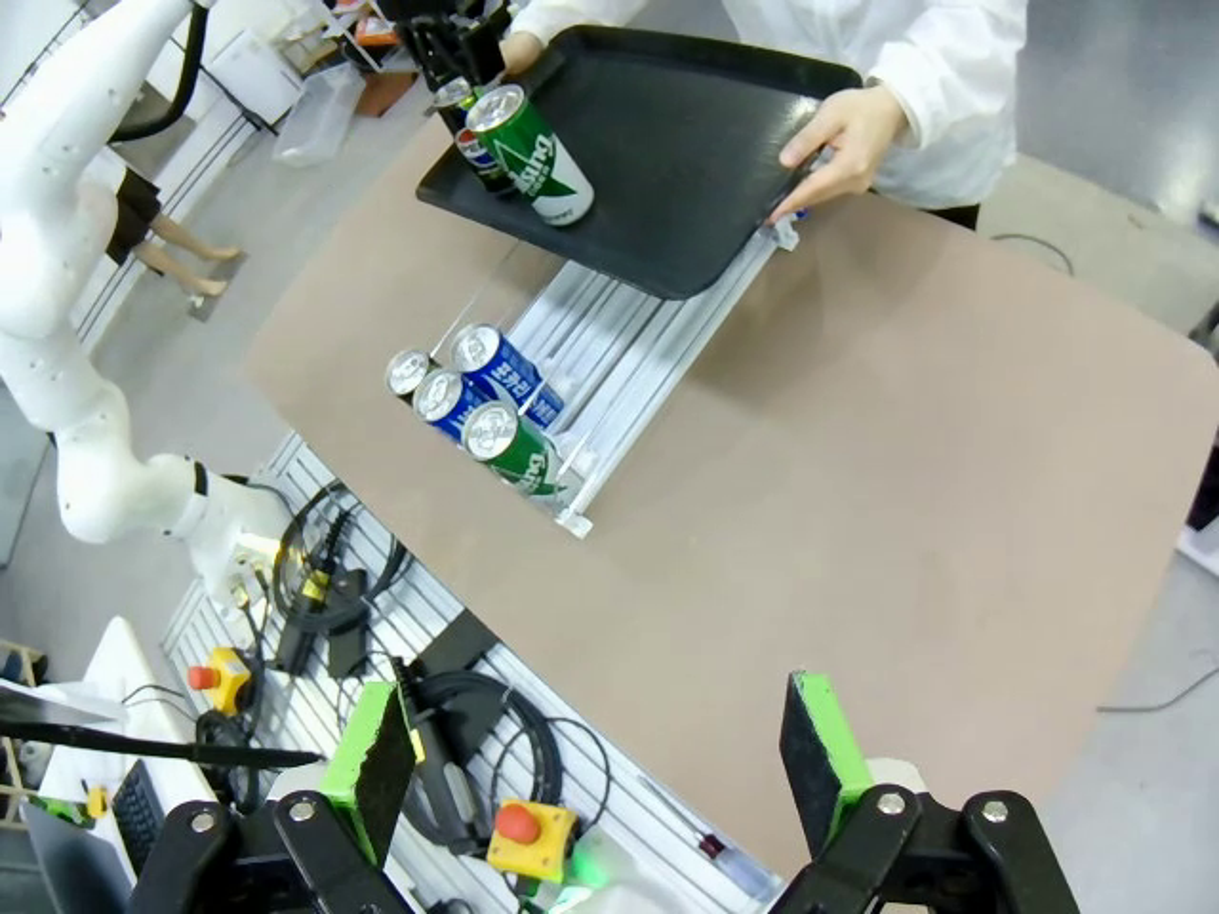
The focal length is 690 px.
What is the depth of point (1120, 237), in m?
1.389
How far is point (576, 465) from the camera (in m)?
0.645
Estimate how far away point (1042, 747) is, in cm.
43.2
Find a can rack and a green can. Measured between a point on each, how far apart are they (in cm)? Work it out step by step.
Can rack: at (606, 343), depth ≈ 71.3 cm
Green can: at (501, 438), depth ≈ 54.6 cm
Difference across the image ≈ 13.5 cm
Depth difference = 71.3 - 54.6 = 16.7 cm
Straight-line distance = sqrt(difference across the image^2 + depth difference^2) = sqrt(13.5^2 + 16.7^2) = 21.5 cm
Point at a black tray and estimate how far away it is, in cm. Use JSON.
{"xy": [675, 122], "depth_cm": 60.1}
